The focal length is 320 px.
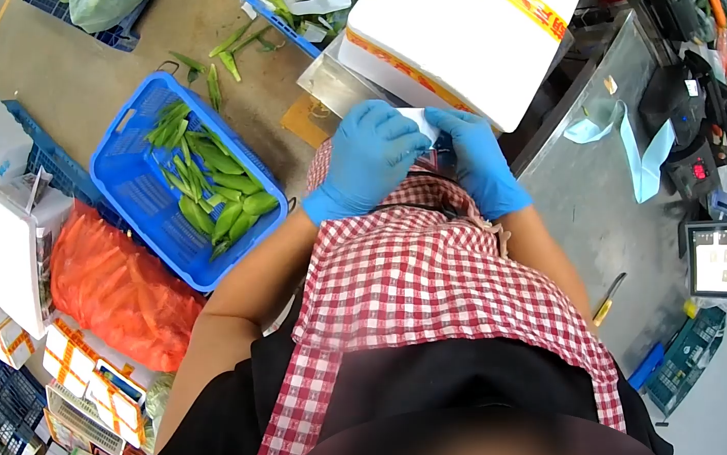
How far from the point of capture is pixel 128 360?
1.12m

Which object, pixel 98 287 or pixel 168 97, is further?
pixel 168 97

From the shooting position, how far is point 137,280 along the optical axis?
92.4 cm

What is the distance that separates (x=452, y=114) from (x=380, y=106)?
8.8 centimetres

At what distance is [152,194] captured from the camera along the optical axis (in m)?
1.09

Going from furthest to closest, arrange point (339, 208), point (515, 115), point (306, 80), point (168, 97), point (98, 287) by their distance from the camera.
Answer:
point (168, 97), point (98, 287), point (306, 80), point (515, 115), point (339, 208)

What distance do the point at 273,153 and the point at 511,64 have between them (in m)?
1.04

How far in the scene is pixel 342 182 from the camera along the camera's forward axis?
30.5 cm

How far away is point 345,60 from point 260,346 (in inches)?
24.73

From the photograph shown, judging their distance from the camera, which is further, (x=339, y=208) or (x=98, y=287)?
(x=98, y=287)

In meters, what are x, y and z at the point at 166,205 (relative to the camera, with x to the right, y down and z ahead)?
(-0.824, -0.103, 1.139)

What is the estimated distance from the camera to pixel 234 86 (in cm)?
113.4

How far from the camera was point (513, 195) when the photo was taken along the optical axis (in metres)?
0.30

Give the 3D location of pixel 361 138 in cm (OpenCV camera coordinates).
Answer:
(-0.1, -8.3, 28.9)

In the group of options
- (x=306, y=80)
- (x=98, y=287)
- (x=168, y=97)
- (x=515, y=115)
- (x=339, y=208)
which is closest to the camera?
(x=339, y=208)

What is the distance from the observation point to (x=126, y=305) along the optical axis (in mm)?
888

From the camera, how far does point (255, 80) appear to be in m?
1.14

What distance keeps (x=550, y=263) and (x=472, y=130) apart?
168mm

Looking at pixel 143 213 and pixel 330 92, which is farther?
pixel 143 213

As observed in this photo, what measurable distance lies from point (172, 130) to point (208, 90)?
22.5cm

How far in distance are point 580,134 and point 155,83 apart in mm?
1218

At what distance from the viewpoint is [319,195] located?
0.32m

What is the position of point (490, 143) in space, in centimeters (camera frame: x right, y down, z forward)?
(13.5, -9.1, 31.0)
